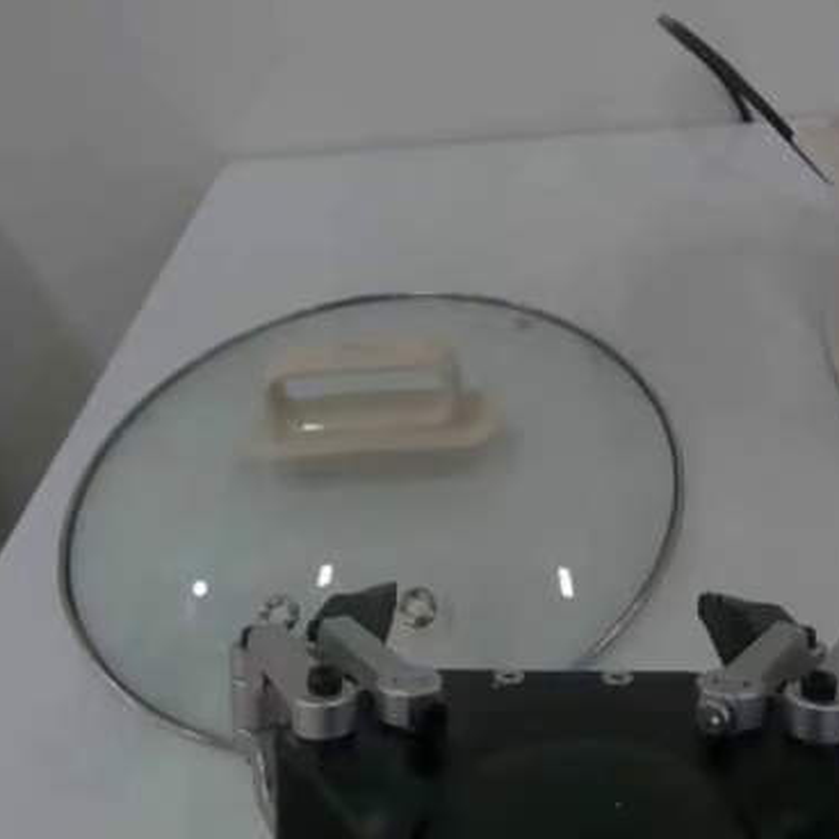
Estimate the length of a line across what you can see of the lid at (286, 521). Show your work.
True span ≈ 26.9 cm
Edge pixels: (62, 571), (672, 435)
Apparent span = √((672 − 62)² + (571 − 435)²) = 625 px
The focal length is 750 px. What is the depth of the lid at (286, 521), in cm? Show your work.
Depth = focal length × true span ÷ apparent span = 750 × 26.9 ÷ 625 = 32.3 cm
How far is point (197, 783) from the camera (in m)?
0.246
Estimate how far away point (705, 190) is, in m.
0.535
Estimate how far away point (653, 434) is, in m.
0.347
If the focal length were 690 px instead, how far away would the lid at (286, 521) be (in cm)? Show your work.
Depth = focal length × true span ÷ apparent span = 690 × 26.9 ÷ 625 = 29.7 cm
